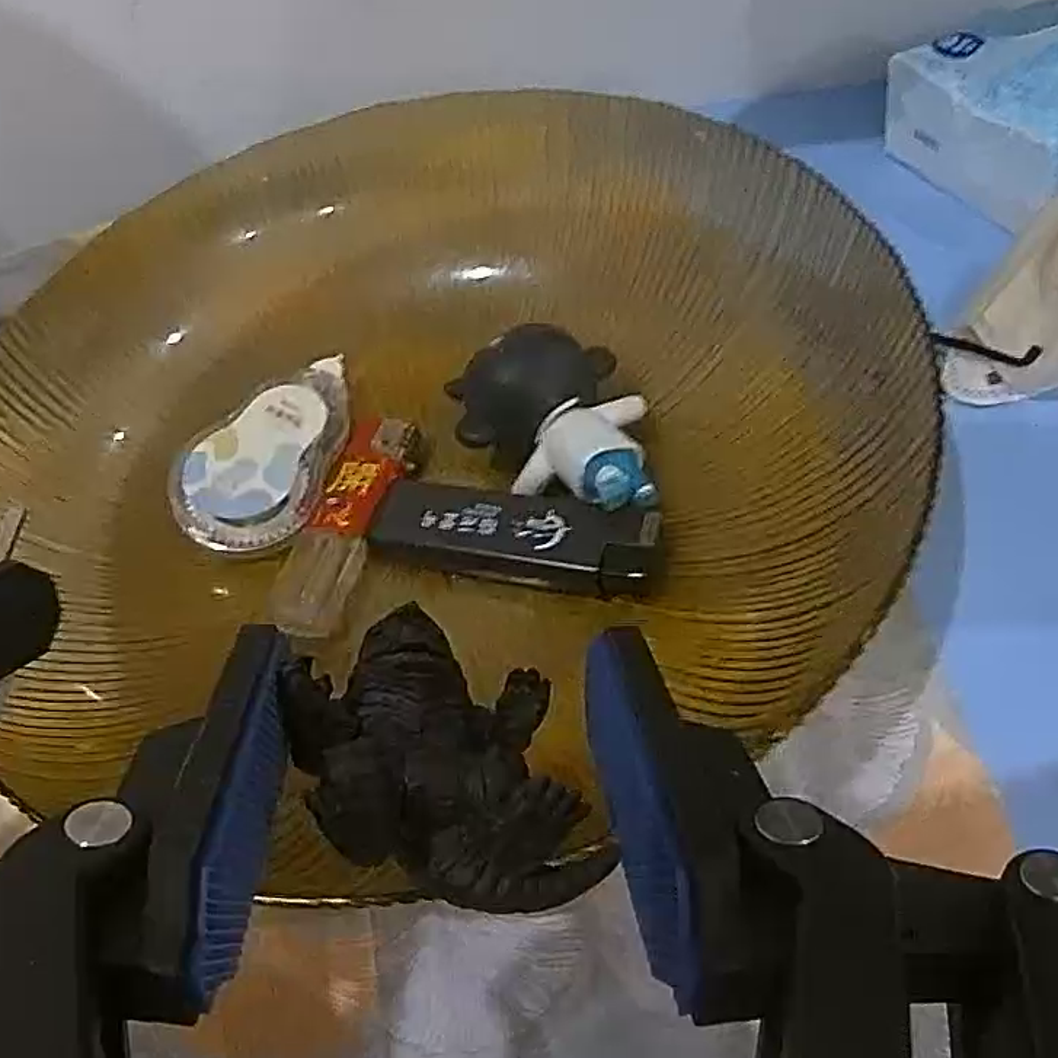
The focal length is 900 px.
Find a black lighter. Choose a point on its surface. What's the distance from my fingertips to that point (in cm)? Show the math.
Where the fingertips would meet: pixel (436, 665), depth ≈ 12.9 cm
Black lighter: pixel (517, 534), depth ≈ 24.1 cm
Ahead = object depth − fingertip depth = 24.1 − 12.9 = 11.2 cm
Right of the fingertips ≈ 2.3 cm
Down from the fingertips ≈ -0.5 cm
Straight-line distance = √(ahead² + right² + down²) = √(11.2² + 2.3² + (-0.5)²) = 11.4 cm
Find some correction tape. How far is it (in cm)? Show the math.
Location: (252, 475)
Edges: (185, 533), (347, 409)
Span in the image = √((347 − 185)² + (533 − 409)²) = 204 px
True span ≈ 6.6 cm
Distance from the camera = focal length × true span ÷ span in the image = 900 × 6.6 ÷ 204 = 29.1 cm
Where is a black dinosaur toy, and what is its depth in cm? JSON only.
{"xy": [408, 758], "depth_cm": 12.3}
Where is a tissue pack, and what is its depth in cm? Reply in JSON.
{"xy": [1033, 102], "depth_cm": 27.9}
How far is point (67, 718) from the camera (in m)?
0.196
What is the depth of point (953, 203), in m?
0.319
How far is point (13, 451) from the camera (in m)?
0.258
